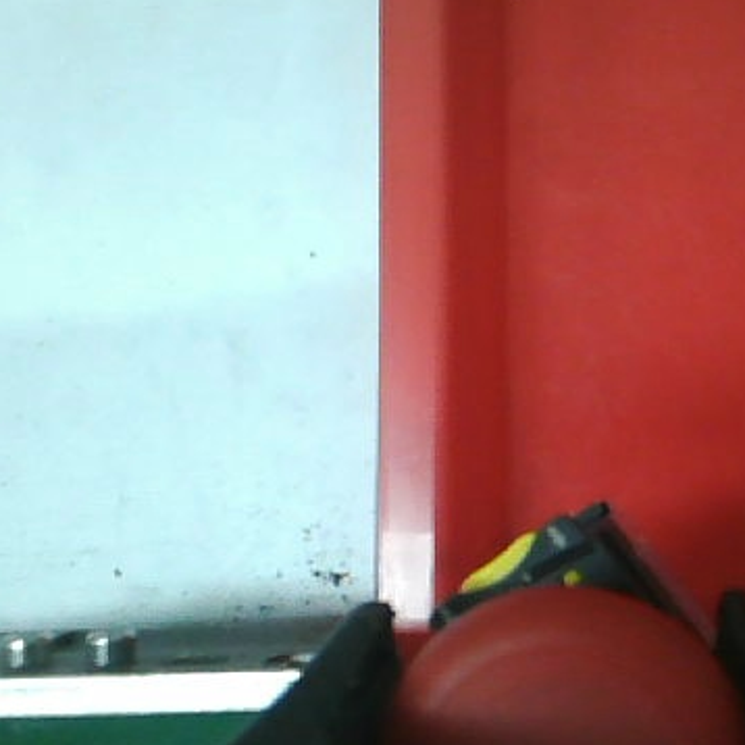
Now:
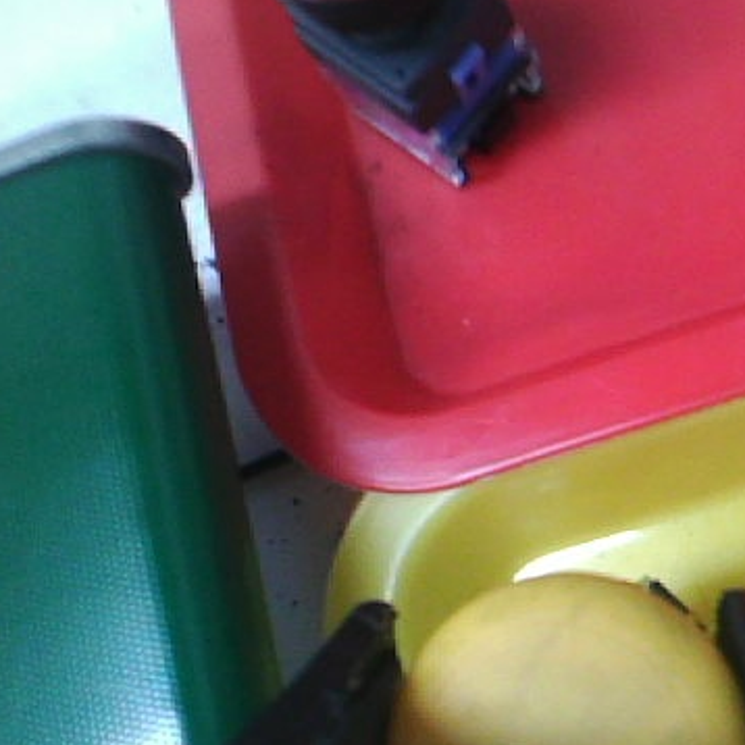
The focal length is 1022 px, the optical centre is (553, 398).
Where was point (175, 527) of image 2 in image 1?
out of view
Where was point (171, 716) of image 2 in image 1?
out of view
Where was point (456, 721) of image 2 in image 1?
moved
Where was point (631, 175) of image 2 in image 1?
out of view
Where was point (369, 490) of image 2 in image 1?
out of view
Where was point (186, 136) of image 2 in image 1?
[340, 414]
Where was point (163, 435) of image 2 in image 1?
out of view
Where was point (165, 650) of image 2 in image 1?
out of view
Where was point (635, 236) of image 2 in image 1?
out of view
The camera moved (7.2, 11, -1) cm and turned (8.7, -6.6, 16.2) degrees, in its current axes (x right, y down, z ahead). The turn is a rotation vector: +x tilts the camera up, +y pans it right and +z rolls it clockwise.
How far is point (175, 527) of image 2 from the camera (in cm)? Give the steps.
Match in image 1: out of view, so can't triangulate
Depth by eye ~ 14.6 cm
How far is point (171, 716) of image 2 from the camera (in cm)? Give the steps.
Match in image 1: out of view, so can't triangulate
Depth by eye ~ 13.8 cm
